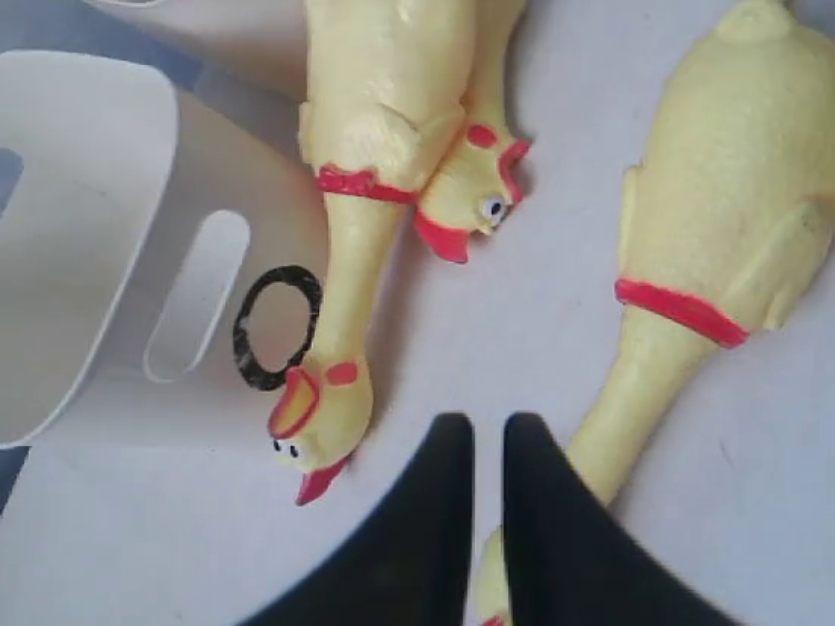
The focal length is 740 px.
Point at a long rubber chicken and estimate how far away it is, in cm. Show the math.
Pixel: (778, 120)
Edge pixels: (649, 138), (828, 248)
Apparent size = sqrt((828 - 649)^2 + (248 - 138)^2) = 210 px
True size: about 7.7 cm
Distance = focal length * true size / apparent size = 740 * 7.7 / 210 = 27.1 cm
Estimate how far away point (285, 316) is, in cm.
38.2
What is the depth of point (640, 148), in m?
0.364
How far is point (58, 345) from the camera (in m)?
0.494
